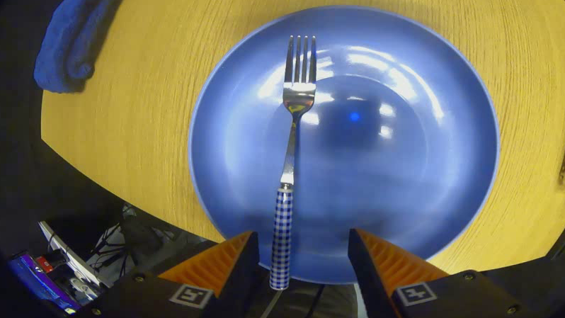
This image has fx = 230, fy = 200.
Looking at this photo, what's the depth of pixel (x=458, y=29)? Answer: About 11 centimetres.
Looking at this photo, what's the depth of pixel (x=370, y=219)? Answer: About 16 centimetres.
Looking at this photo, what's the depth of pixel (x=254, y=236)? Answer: About 14 centimetres.
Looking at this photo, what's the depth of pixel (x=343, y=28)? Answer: About 13 centimetres.
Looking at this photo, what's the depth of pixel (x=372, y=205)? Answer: About 16 centimetres.
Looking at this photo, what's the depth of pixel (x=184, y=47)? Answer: About 17 centimetres.
